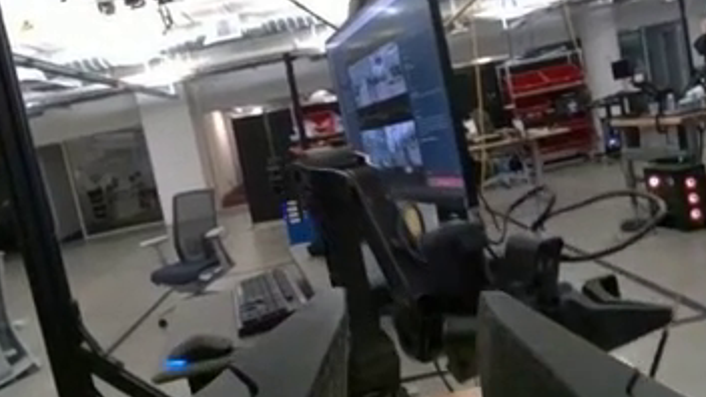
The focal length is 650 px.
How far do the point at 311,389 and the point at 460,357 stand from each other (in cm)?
57.8

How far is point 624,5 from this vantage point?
5.590 meters

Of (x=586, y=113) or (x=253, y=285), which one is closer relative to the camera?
(x=253, y=285)

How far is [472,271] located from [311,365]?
1.793ft

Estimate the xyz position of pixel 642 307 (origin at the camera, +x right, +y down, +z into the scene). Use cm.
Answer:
(22.9, 8.6, 51.3)

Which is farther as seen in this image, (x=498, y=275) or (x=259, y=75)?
(x=259, y=75)

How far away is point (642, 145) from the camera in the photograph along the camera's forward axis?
568.9 cm

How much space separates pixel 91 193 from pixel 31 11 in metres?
1.486

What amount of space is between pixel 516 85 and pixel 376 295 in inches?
201.82

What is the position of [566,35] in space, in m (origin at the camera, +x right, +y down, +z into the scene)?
(1.832, -1.401, 5.606)

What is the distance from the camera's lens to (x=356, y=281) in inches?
32.18

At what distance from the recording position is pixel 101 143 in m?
5.386

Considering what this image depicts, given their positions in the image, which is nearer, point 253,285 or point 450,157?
point 450,157

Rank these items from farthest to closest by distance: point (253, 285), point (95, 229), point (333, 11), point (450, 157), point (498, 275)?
1. point (95, 229)
2. point (333, 11)
3. point (253, 285)
4. point (450, 157)
5. point (498, 275)

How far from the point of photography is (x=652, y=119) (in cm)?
521.3

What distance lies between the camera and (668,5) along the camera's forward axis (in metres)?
5.575

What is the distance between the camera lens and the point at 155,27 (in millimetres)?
5186

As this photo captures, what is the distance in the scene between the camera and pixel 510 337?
8.7 centimetres

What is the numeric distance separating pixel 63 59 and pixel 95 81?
11.20 inches

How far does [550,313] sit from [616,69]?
5503 millimetres

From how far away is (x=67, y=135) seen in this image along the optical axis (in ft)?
17.513

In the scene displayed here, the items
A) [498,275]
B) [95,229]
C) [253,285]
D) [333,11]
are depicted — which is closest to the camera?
[498,275]

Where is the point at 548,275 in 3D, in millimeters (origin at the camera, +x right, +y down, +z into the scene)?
(171, 68, 569)
